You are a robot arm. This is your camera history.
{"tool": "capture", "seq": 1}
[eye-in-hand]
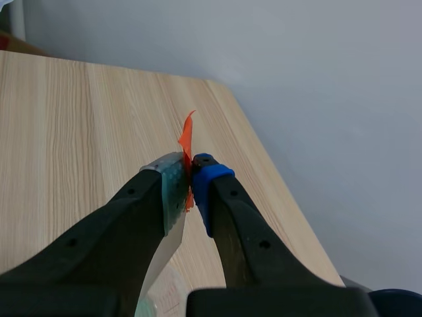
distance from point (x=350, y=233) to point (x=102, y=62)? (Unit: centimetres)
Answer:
116.7 cm
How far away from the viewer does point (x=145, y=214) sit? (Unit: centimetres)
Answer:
8.8 cm
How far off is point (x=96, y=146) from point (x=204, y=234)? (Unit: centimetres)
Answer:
25.1 cm
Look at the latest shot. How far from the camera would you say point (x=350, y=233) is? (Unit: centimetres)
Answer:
109.1 cm
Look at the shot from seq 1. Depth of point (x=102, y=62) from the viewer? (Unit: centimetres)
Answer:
82.8 cm
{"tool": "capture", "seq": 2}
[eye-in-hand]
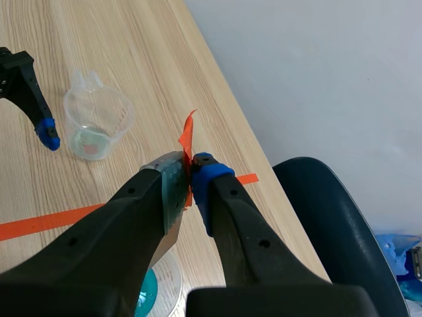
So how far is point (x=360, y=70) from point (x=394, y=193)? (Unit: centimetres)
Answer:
82.9 cm
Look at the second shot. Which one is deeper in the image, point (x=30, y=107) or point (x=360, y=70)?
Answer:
point (x=360, y=70)
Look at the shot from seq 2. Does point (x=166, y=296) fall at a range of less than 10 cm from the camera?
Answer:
no
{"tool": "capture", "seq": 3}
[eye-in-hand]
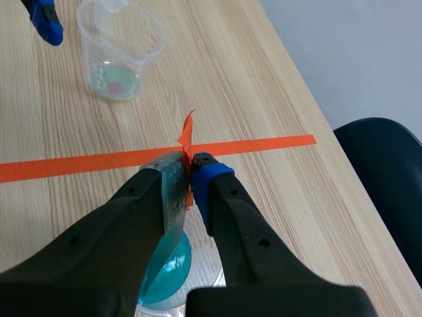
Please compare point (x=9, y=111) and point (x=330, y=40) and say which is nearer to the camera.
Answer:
point (x=9, y=111)
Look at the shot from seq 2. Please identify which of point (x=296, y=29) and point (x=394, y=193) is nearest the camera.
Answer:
point (x=296, y=29)
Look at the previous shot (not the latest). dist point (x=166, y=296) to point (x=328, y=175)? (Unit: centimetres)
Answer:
43.8 cm
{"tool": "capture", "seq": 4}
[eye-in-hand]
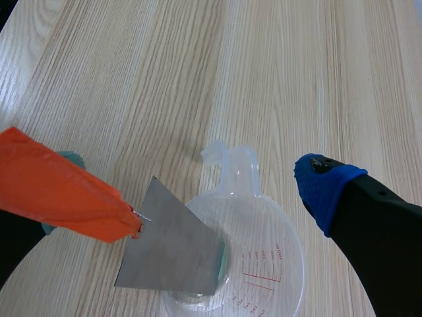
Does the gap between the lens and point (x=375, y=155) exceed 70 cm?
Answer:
no
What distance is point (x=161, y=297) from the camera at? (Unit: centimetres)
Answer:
20.8 cm
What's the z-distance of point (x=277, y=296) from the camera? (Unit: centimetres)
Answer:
16.6 cm
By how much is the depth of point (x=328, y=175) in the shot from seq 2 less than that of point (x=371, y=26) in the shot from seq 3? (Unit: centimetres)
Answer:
17.9 cm
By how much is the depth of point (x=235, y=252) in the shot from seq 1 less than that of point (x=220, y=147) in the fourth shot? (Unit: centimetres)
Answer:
19.7 cm
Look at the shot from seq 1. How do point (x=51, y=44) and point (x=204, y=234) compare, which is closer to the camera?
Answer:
point (x=204, y=234)
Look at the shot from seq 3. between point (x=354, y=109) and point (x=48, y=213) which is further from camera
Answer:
point (x=354, y=109)
